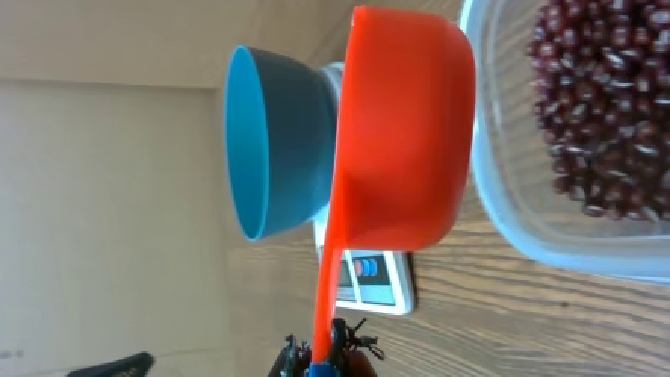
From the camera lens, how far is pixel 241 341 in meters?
1.062

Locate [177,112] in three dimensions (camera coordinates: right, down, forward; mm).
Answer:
(-364, -175, 1143)

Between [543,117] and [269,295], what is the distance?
0.672 metres

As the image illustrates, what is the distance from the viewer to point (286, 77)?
37.3 cm

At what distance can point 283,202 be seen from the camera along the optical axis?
376 millimetres

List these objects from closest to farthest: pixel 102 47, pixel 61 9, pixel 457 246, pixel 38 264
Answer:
pixel 457 246 → pixel 61 9 → pixel 102 47 → pixel 38 264

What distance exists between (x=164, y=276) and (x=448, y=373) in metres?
0.901

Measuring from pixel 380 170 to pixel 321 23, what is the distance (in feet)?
1.497

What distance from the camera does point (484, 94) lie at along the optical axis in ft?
0.607

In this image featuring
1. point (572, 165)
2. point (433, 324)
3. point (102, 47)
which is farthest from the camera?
point (102, 47)

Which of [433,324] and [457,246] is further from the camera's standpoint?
[433,324]

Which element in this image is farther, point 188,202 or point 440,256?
point 188,202

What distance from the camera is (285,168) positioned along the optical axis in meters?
0.362

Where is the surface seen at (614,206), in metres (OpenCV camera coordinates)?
(0.094, 0.006, 0.163)

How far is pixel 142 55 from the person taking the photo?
0.933 m

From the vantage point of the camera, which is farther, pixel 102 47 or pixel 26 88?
pixel 26 88

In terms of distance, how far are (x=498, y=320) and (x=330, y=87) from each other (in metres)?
0.218

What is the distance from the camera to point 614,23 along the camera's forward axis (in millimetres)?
160

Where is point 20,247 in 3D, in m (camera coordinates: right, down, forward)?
(-0.645, 0.121, 1.005)

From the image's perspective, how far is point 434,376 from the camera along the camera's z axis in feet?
1.164

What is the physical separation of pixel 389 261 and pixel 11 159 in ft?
3.144

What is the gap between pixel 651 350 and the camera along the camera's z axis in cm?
20.1

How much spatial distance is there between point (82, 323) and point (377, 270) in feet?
2.913
